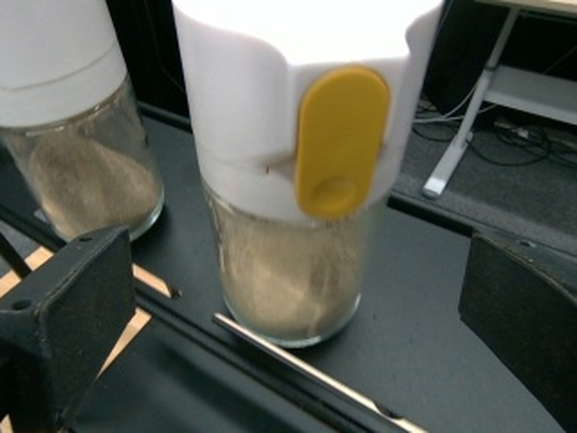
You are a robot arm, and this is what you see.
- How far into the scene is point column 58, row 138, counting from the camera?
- 14.1 cm
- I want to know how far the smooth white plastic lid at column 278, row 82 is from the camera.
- 7.6 cm
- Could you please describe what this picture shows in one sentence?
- The picture shows two white-topped glass containers holding a brownish powder on a dark surface, with black gripper jaws at the left and right edges and a pale table leg and cables in the background.
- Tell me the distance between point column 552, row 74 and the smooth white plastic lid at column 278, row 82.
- 187.4 cm
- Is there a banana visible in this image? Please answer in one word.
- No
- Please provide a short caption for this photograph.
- Two glass jars with white tops stand on a dark surface near a gripper.
